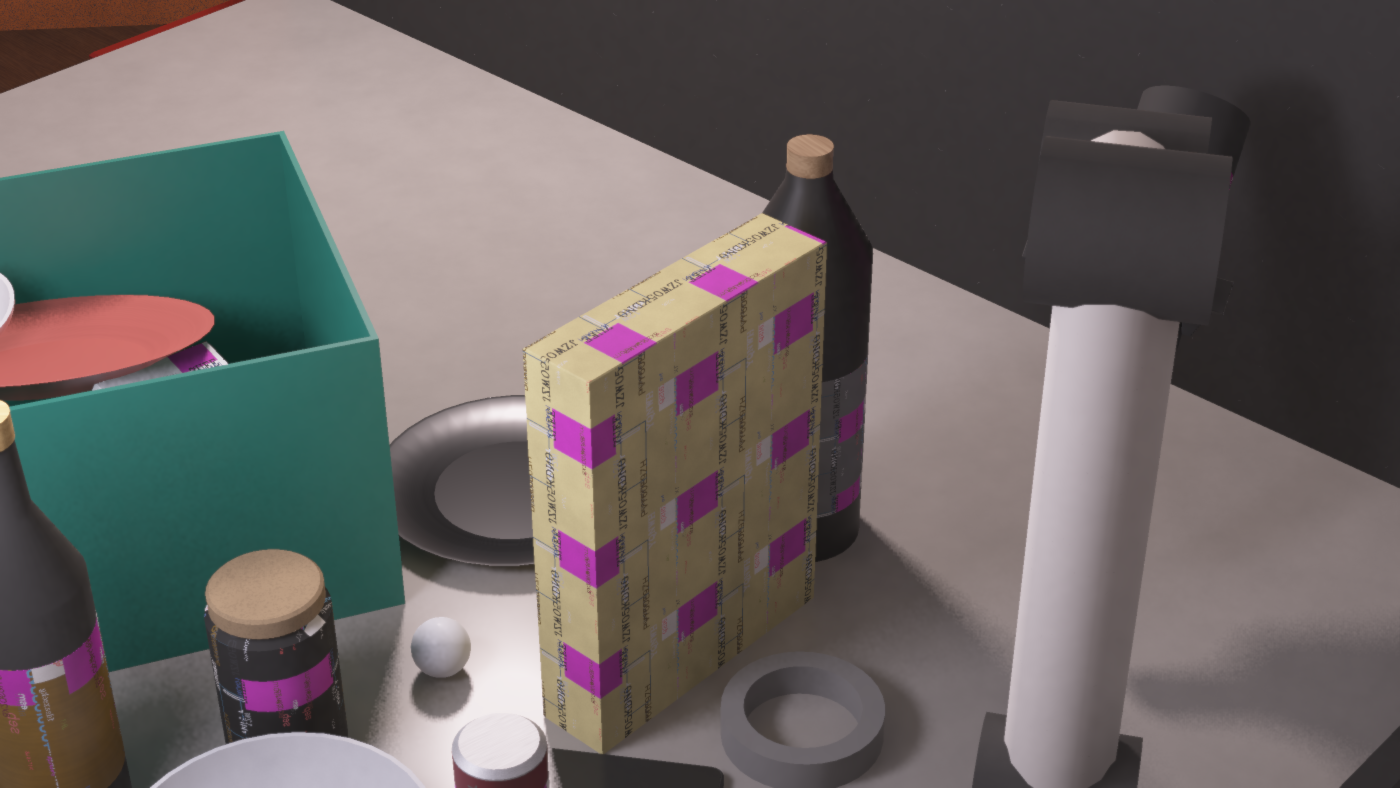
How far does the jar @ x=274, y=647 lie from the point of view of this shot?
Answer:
about 1.31 meters
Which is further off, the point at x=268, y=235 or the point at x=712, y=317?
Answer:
the point at x=268, y=235
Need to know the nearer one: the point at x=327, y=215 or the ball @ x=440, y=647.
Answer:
the ball @ x=440, y=647
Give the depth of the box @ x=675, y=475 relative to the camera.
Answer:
about 1.34 meters
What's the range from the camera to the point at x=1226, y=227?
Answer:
about 1.64 meters
